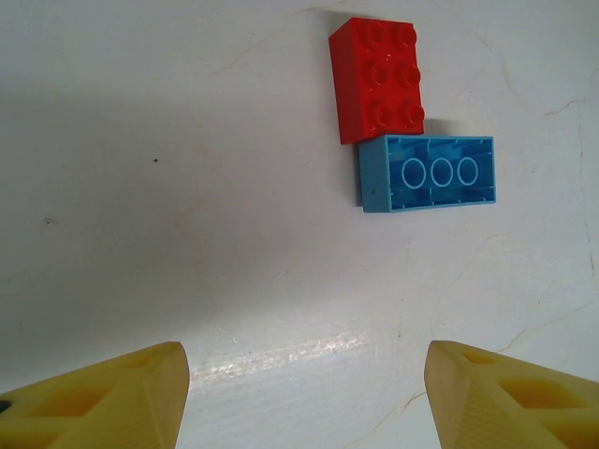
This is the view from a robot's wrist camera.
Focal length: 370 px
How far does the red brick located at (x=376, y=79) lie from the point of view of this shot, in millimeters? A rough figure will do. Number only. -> 148
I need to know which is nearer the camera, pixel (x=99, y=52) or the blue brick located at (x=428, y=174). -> pixel (x=99, y=52)
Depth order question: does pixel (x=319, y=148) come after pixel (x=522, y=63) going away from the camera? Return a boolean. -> false
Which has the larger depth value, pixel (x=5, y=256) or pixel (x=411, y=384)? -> pixel (x=411, y=384)
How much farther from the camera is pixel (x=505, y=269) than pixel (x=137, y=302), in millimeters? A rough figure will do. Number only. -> 81
